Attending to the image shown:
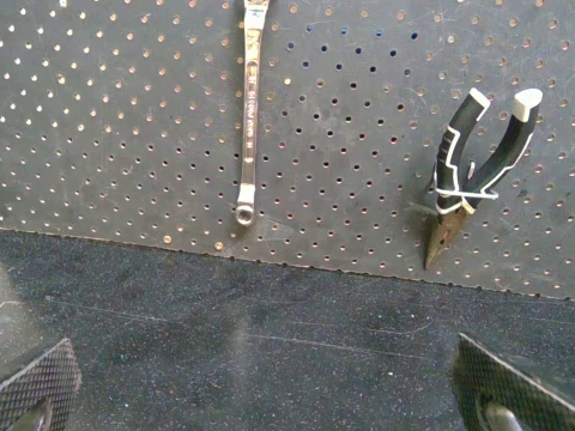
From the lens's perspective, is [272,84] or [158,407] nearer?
[158,407]

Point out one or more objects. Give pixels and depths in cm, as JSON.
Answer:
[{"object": "combination wrench", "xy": [252, 114], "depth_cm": 31.6}, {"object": "pegboard", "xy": [119, 120], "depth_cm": 33.2}]

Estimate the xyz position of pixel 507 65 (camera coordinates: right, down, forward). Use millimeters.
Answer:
(160, -110, 298)

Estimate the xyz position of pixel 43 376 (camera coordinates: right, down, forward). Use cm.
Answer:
(-5.5, 3.7, 8.3)

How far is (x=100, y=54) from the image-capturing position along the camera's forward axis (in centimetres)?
31.0

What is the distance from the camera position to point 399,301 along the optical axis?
1.153 feet

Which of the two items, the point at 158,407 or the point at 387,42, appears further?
the point at 387,42

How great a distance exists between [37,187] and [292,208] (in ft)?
0.833

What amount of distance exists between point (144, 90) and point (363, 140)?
0.619 feet

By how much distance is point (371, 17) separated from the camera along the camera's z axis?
0.951 ft

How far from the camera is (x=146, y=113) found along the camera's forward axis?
328 millimetres

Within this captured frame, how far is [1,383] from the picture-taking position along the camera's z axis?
7.1 centimetres

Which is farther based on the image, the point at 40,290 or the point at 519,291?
the point at 519,291

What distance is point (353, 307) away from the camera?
13.34 inches

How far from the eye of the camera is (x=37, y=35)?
30.6 cm

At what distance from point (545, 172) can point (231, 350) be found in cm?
28.5

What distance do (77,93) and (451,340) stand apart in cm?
37.5

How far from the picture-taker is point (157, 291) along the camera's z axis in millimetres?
330
